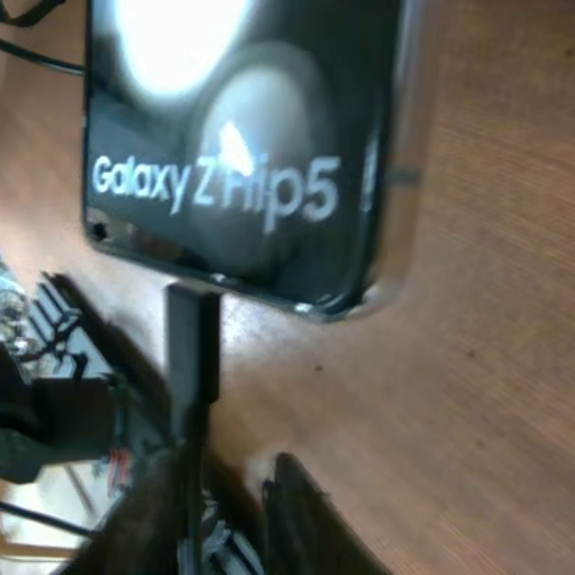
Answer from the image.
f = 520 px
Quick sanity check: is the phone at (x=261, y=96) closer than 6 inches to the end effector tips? Yes.
